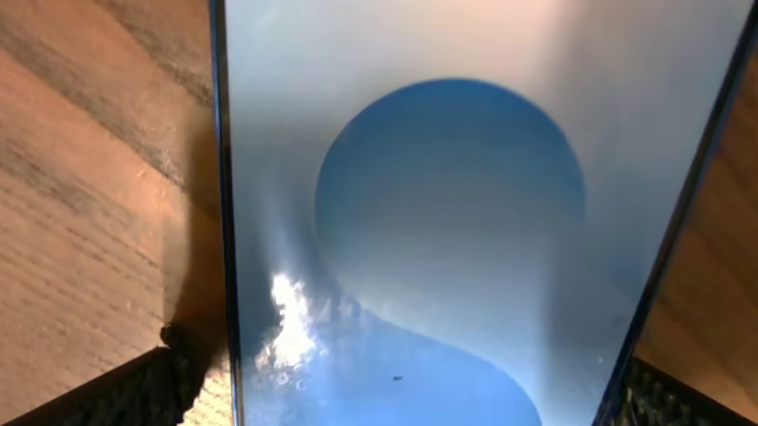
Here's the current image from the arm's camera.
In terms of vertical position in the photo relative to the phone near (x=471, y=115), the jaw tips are further down.
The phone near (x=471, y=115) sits 5.8 cm from the gripper's fingertips.
